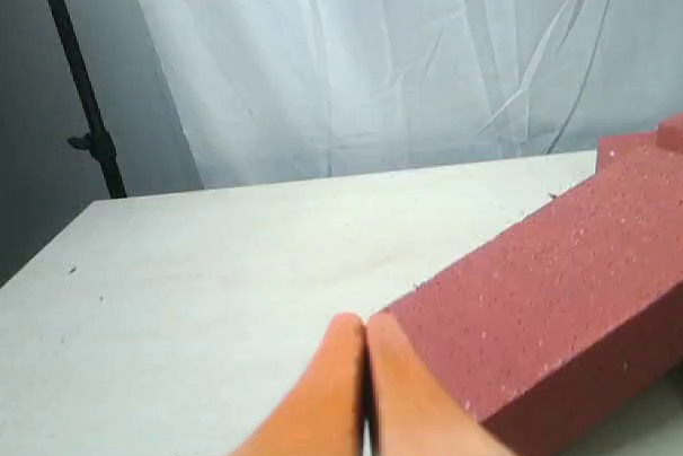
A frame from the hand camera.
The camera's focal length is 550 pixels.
Is the brick at x=557, y=319 right of the gripper or left of it?
Right
Along the gripper's axis, how far is the brick at x=557, y=319 ahead of the jaws? I need it in metres.
0.15 metres
